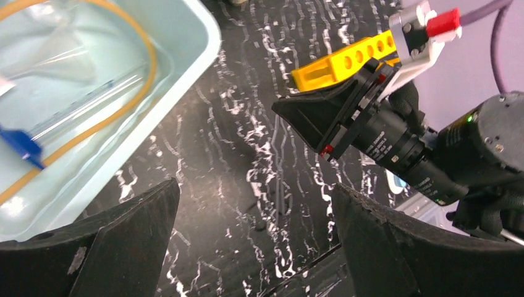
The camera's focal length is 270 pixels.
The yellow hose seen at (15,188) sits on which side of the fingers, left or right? The answer is left.
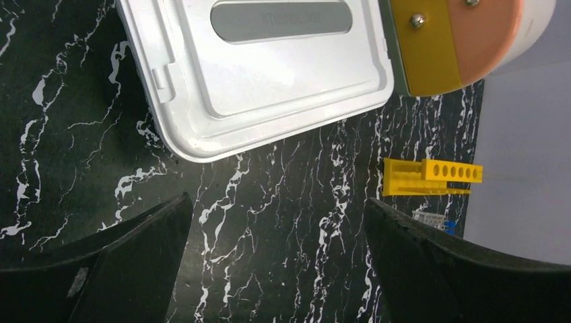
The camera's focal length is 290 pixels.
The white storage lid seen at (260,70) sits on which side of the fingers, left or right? The answer is left.
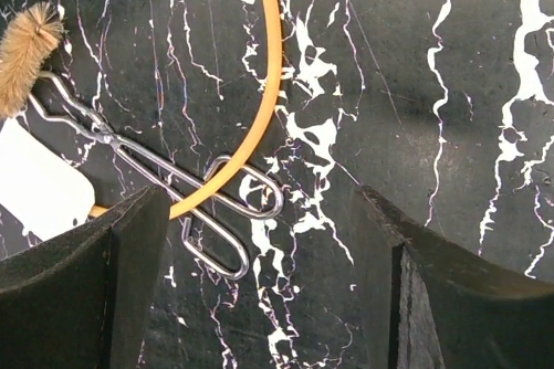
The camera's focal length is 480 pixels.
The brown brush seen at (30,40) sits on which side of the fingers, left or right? The answer is left.
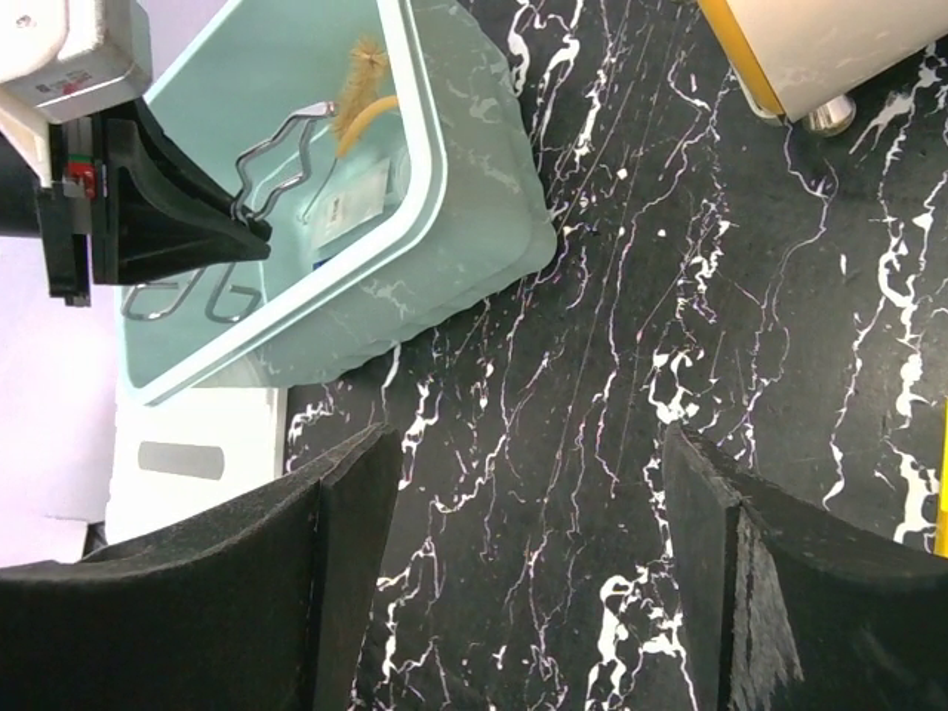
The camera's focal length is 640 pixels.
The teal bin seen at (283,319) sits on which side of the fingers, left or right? The answer is left.
